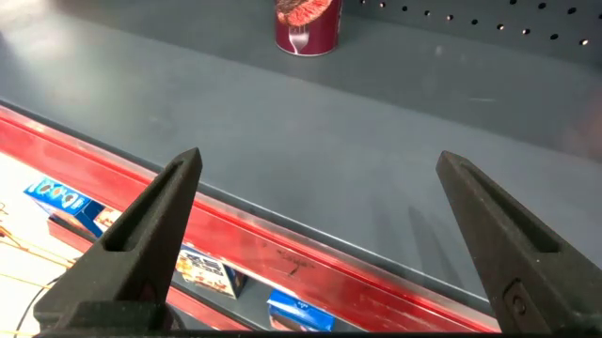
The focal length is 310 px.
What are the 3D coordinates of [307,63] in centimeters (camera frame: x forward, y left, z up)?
(27.6, -0.7, 9.4)

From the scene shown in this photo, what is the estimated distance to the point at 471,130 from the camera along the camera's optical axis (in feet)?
0.734

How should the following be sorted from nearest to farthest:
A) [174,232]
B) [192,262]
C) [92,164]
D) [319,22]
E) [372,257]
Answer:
[174,232] → [372,257] → [92,164] → [319,22] → [192,262]

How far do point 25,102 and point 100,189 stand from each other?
10.2 cm

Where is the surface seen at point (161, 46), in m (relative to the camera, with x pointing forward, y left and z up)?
(0.294, 0.133, 0.117)

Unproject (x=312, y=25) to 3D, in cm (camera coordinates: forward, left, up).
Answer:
(27.0, -1.1, 12.6)

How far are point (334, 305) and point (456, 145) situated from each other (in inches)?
5.34

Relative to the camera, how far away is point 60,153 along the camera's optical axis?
0.704 feet

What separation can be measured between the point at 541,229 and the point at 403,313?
0.098 metres

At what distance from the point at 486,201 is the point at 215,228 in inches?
5.85

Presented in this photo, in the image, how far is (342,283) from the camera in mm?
167

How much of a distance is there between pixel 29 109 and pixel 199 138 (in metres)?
0.141

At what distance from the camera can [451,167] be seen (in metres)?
0.112

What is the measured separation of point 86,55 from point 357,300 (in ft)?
1.027

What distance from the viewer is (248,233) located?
17.9 cm

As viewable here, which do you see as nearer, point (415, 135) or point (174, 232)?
point (174, 232)

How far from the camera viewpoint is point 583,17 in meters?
0.284

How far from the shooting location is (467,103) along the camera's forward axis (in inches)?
9.52

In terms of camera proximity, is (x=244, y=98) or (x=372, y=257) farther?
(x=244, y=98)

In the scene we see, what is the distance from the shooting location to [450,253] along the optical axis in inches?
6.50

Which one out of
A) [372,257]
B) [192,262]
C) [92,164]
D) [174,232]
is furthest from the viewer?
[192,262]

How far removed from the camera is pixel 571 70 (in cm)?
27.0
